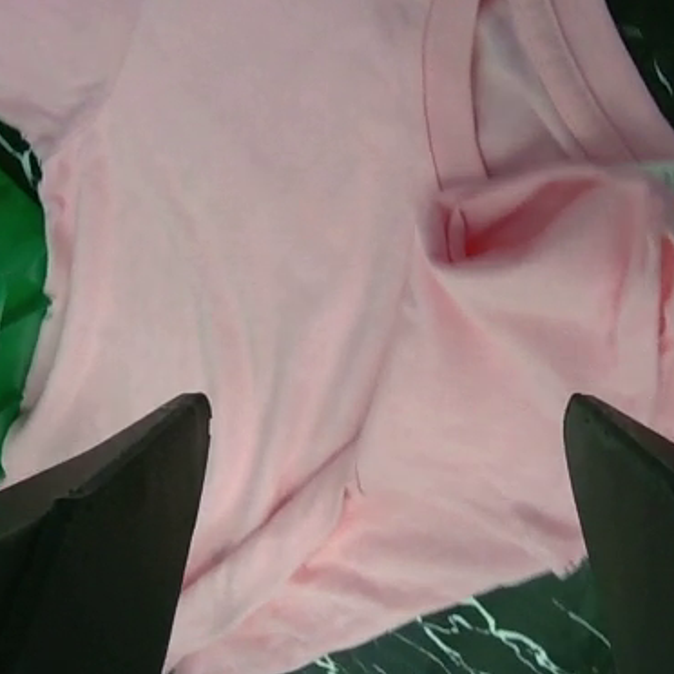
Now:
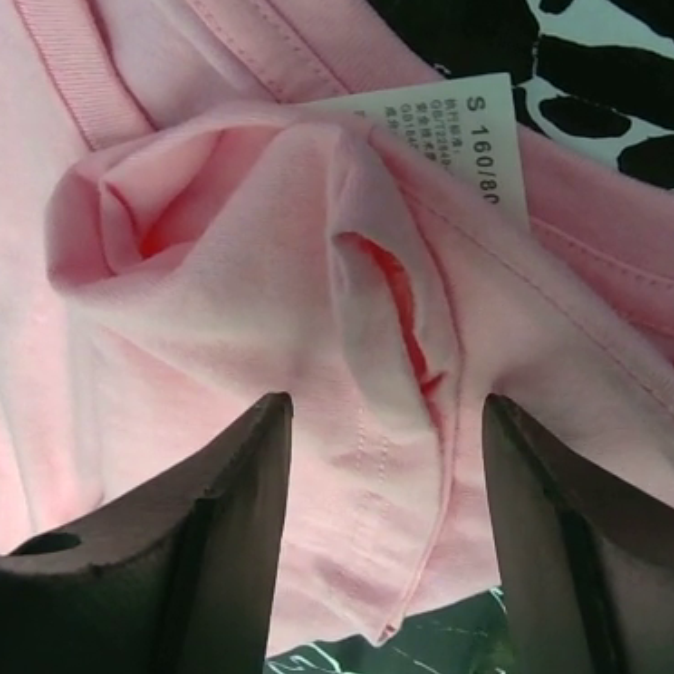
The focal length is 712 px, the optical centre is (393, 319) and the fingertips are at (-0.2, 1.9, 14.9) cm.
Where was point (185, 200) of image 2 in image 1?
[509, 220]
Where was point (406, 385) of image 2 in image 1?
[650, 348]
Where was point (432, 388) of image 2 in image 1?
[665, 352]
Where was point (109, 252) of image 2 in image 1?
[453, 249]
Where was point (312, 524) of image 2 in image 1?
[520, 473]
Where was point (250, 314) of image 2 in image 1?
[557, 293]
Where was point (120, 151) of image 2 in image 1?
[469, 189]
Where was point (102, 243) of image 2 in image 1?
[448, 244]
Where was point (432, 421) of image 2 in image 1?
[657, 375]
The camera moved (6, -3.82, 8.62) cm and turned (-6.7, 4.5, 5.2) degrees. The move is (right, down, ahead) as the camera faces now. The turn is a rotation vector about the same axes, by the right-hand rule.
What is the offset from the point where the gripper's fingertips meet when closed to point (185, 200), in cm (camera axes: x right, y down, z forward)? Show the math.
Same point in image 1: (509, 220)
Lens distortion: small
With the camera's turn undone = (509, 220) rotated by (6.7, -4.5, -5.2) degrees = (441, 127)
Disparity in x = 441 − 185 = 256 px
Pixels from centre = 441 − 393 = 48 px
Depth = (focal length × move right − pixels from centre × move ahead) / disparity = (712 × 6 − 48 × 8.62) / 256 = (4272 − 413.76) / 256 = 3858.24 / 256 = 15.1 cm
Right of the camera = (x − centre x) × depth / focal length = (185 − 393) × 15.1 / 712 = -4.4 cm
Down from the camera = (y − centre y) × depth / focal length = (200 − 319) × 15.1 / 712 = -2.5 cm
From the fingertips = (right, down, depth) − fingertips = (-4.4, -2.5, 15.1) − (-0.2, 1.9, 14.9) = (-4.2, -4.4, 0.2) cm
If I closed now, would that point be between the fingertips? no
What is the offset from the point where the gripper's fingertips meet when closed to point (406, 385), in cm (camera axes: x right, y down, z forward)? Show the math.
Same point in image 1: (650, 348)
Lens distortion: small
With the camera's turn undone = (650, 348) rotated by (6.7, -4.5, -5.2) degrees = (587, 245)
Disparity in x = 587 − 406 = 181 px
Pixels from centre = 587 − 393 = 194 px
Depth = (focal length × move right − pixels from centre × move ahead) / disparity = (712 × 6 − 194 × 8.62) / 181 = (4272 − 1672.28) / 181 = 2599.72 / 181 = 14.4 cm
Right of the camera = (x − centre x) × depth / focal length = (406 − 393) × 14.4 / 712 = 0.3 cm
Down from the camera = (y − centre y) × depth / focal length = (385 − 319) × 14.4 / 712 = 1.3 cm
From the fingertips = (right, down, depth) − fingertips = (0.3, 1.3, 14.4) − (-0.2, 1.9, 14.9) = (0.5, -0.6, -0.5) cm
If I closed now, would that point be between the fingertips? yes
